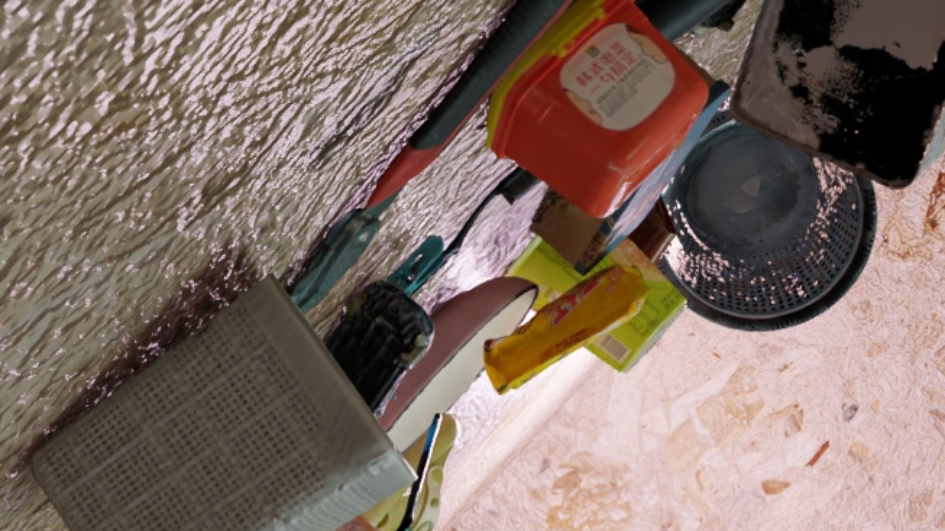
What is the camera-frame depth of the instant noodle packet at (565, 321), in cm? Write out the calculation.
Opposite edges: (484, 372), (642, 276)
Physical span across the view ≈ 13.0 cm
Span in the image = sqrt((642 - 484)^2 + (372 - 276)^2) = 185 px
Focal length ≈ 1330 px
Depth = focal length * physical span / span in the image = 1330 * 13.0 / 185 = 93.5 cm
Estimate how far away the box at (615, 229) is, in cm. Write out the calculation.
Opposite edges: (545, 243), (730, 86)
Physical span across the view ≈ 16.5 cm
Span in the image = sqrt((730 - 545)^2 + (243 - 86)^2) = 243 px
Depth = focal length * physical span / span in the image = 1330 * 16.5 / 243 = 90.3 cm
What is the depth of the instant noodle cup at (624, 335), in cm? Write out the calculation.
Opposite edges: (535, 237), (658, 340)
Physical span across the view ≈ 12.9 cm
Span in the image = sqrt((658 - 535)^2 + (340 - 237)^2) = 160 px
Depth = focal length * physical span / span in the image = 1330 * 12.9 / 160 = 107.2 cm
